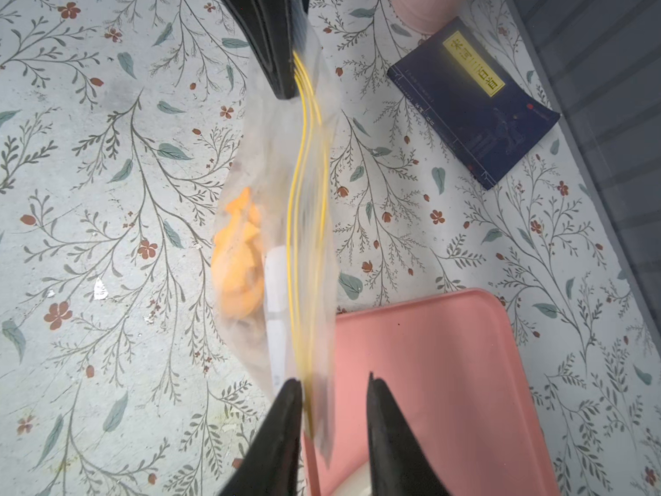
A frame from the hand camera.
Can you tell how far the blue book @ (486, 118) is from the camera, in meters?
Roughly 0.356 m
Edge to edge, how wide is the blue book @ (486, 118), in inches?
Roughly 7.1 in
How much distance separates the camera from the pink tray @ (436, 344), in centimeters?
Roughly 28.4 cm
